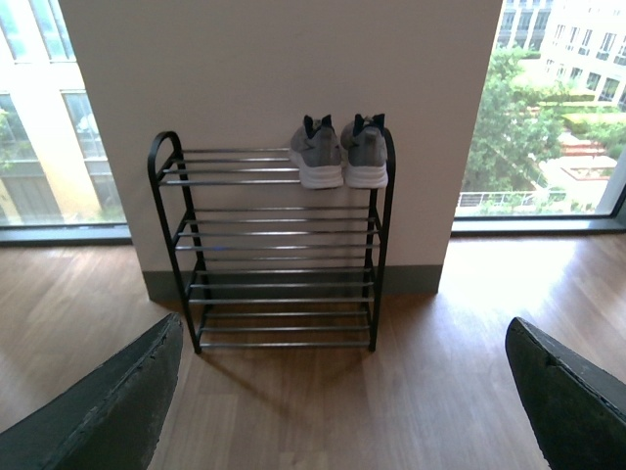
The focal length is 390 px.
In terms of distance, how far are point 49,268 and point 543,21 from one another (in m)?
1.764

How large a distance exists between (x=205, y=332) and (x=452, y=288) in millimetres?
765

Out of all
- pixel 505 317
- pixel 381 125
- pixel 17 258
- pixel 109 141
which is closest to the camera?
pixel 381 125

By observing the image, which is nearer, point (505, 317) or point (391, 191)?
point (391, 191)

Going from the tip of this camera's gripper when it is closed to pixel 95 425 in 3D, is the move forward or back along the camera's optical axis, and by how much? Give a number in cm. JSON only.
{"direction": "back", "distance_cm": 3.6}

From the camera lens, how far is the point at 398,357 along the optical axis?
101.2 cm

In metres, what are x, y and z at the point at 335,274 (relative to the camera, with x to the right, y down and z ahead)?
(0.067, 0.103, 1.149)

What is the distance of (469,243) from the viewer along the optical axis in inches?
56.94

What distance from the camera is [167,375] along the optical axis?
89mm

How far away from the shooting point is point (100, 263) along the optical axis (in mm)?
1363

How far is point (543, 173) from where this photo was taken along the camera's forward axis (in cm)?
141.7

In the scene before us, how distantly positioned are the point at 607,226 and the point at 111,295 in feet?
5.889

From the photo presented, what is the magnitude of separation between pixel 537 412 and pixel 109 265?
4.849 ft

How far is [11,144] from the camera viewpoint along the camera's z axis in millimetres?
1286

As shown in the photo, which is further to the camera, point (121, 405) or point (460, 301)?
point (460, 301)

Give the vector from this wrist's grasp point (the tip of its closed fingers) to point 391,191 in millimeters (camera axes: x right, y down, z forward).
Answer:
(148, -118, 673)

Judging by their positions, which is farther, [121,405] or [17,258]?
[17,258]

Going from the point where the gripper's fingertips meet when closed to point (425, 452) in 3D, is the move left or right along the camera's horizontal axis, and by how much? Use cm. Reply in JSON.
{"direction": "right", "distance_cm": 22.7}

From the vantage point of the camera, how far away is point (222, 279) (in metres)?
1.135

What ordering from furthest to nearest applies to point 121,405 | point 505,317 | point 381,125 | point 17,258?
point 17,258
point 505,317
point 381,125
point 121,405

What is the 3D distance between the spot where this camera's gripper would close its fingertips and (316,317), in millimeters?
1051

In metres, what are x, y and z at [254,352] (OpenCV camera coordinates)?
(-0.155, 0.297, 1.028)

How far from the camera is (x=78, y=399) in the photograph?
0.226ft

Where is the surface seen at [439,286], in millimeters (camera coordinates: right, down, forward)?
(405, 150, 1247)

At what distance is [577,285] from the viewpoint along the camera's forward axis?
4.098 feet

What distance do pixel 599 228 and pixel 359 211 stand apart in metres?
1.059

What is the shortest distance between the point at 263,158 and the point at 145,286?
25.57 inches
